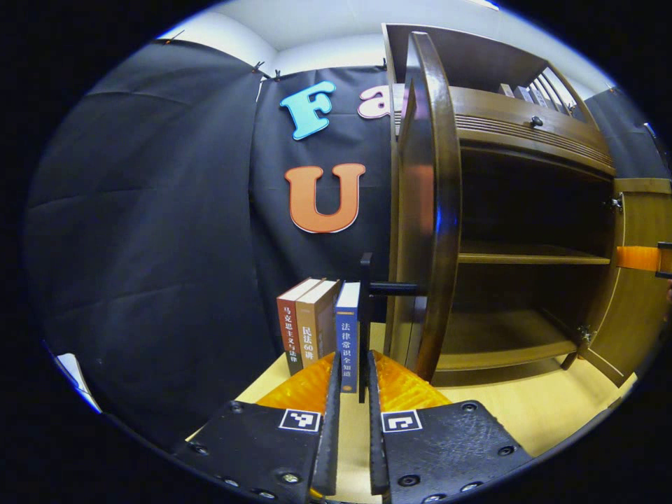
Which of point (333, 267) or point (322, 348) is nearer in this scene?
point (322, 348)

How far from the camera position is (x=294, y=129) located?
0.76 metres

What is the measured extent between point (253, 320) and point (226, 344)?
0.16 metres

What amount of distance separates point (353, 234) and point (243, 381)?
2.614 feet

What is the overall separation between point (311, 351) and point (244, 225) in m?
0.56

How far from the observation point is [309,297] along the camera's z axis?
1.287 ft

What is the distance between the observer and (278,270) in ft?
2.82

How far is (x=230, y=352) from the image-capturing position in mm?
689

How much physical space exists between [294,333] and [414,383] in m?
0.34

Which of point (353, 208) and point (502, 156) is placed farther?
point (353, 208)

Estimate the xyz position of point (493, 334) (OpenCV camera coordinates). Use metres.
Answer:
(0.399, 0.244, 0.434)

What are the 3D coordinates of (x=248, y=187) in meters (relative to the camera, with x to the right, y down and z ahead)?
(-0.338, -0.275, 0.780)

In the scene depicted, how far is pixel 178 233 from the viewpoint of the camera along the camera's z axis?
1.813ft

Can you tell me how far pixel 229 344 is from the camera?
0.69m

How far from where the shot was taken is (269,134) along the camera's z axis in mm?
743

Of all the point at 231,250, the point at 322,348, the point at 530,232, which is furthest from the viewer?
the point at 231,250

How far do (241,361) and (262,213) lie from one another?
2.130ft

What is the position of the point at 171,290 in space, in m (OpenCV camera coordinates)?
(-0.506, 0.127, 0.539)

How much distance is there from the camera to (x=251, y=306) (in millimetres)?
781

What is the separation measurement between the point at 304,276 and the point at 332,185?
390 millimetres

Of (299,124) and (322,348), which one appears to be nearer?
(322,348)

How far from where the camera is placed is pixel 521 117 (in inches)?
8.34

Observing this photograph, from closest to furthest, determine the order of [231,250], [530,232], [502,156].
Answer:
1. [502,156]
2. [530,232]
3. [231,250]
